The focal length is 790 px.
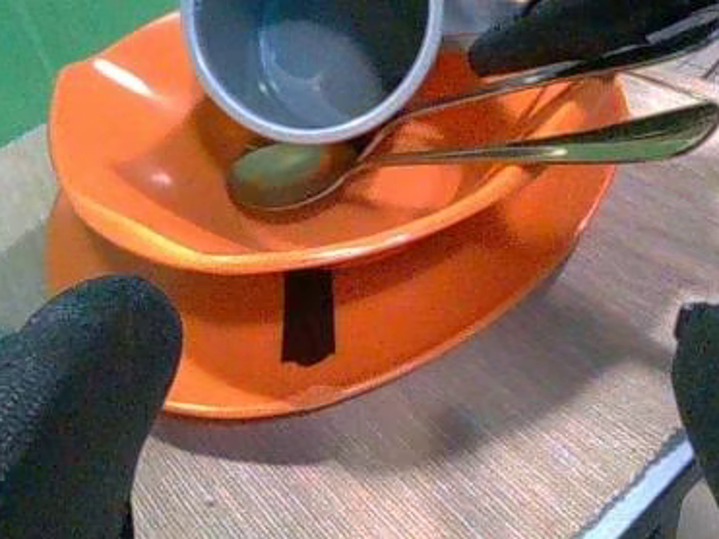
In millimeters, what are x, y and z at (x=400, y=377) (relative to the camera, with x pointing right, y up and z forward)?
(12, -32, 236)

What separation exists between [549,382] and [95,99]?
7.33 inches

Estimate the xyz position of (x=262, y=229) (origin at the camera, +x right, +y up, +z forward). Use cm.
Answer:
(-3.4, 1.4, 27.4)

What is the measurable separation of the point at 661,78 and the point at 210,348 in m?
0.21

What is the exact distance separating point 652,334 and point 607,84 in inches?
3.04

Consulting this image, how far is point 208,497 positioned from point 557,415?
100 mm

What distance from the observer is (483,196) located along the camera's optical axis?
0.20m

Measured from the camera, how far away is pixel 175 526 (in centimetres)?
21.6

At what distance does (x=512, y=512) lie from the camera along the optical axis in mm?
205

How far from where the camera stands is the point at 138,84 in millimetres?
295

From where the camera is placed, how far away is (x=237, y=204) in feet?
0.94

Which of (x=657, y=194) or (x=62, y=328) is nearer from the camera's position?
(x=62, y=328)

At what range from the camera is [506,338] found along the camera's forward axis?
0.796ft

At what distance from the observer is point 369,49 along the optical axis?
27.1cm

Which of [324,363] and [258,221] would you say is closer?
[324,363]

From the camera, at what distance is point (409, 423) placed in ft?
0.74

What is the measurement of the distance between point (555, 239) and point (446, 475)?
0.282 feet

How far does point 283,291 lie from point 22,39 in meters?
0.21

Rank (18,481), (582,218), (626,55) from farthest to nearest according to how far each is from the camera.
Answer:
(582,218) > (626,55) > (18,481)

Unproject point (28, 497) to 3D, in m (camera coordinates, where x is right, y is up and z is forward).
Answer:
(-0.027, -0.019, 0.065)

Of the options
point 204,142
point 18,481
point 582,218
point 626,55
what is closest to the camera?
point 18,481

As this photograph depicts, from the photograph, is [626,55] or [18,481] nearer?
[18,481]

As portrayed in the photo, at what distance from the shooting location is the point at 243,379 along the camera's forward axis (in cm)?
23.1
